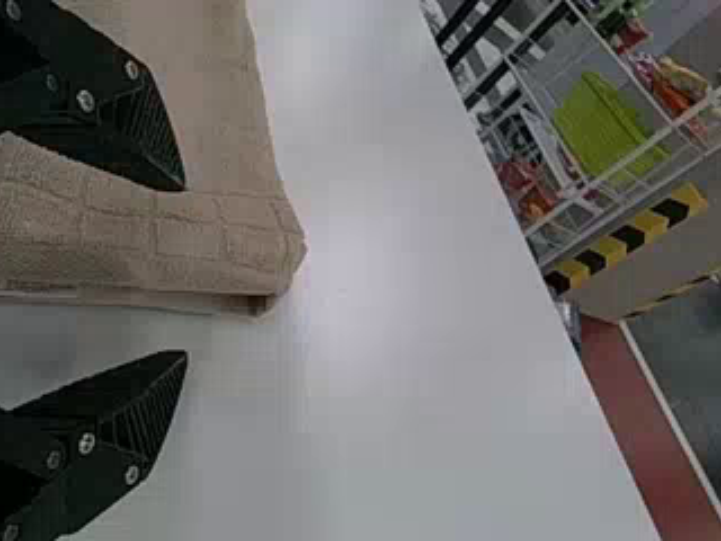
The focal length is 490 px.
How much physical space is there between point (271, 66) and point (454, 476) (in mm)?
353

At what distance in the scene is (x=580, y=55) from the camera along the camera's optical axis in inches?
78.05

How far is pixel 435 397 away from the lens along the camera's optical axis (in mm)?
318

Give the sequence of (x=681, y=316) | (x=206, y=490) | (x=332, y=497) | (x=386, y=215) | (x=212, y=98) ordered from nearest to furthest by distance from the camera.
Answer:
(x=206, y=490) → (x=332, y=497) → (x=212, y=98) → (x=386, y=215) → (x=681, y=316)

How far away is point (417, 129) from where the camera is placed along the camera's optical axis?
53.8 centimetres

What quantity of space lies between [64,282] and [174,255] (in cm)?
4.6

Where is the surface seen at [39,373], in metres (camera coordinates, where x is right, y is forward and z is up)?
(-0.125, 0.189, -0.040)

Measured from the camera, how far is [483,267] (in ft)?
1.487

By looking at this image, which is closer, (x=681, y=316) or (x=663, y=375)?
(x=663, y=375)

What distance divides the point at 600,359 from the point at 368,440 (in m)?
2.649

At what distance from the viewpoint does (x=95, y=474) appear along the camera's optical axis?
0.135m

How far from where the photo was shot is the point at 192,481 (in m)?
0.202

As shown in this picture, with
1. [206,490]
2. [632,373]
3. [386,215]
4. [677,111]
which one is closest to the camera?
[206,490]

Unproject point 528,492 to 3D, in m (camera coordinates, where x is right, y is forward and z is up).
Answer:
(0.111, 0.322, -0.147)

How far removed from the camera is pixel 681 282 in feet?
8.164

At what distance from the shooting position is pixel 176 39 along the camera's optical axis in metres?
0.343

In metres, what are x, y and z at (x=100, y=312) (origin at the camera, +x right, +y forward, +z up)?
(-0.115, 0.216, -0.018)

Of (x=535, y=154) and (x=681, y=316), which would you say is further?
(x=681, y=316)

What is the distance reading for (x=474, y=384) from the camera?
35.0 cm

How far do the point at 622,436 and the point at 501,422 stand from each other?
2302 mm

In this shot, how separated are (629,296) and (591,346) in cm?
32.8

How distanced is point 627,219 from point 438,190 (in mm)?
1913

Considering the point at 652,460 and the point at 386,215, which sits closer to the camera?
the point at 386,215
